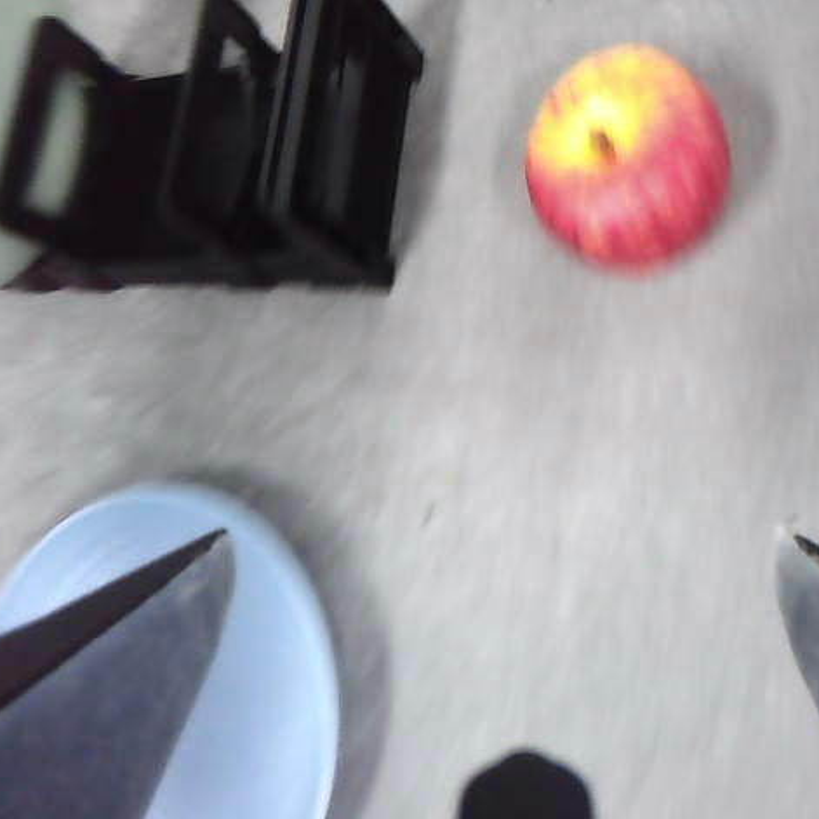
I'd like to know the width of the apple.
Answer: The apple: about 7.7 cm.
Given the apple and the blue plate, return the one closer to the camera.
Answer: The apple, I think.
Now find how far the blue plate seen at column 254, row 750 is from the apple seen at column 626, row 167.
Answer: It comes to 28.4 cm.
